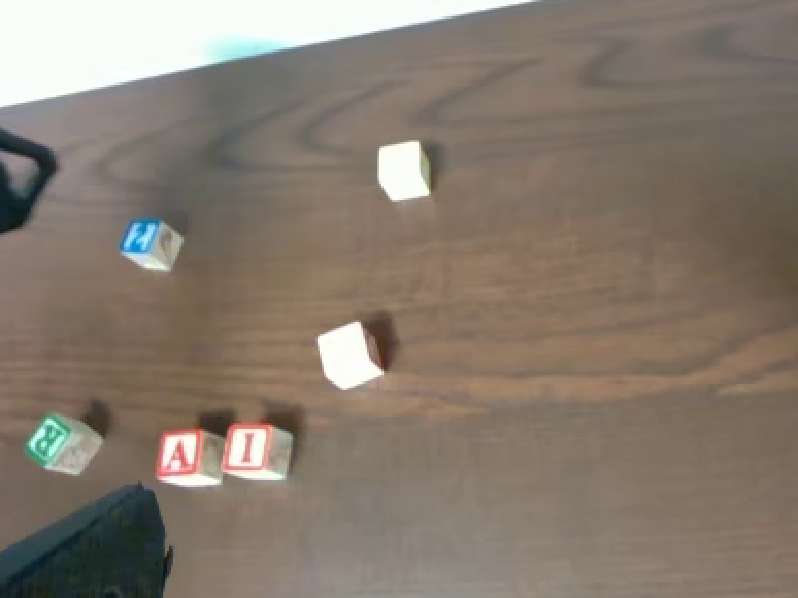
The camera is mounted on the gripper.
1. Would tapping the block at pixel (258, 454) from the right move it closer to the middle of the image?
no
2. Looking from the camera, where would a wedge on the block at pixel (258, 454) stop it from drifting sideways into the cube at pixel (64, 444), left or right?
left
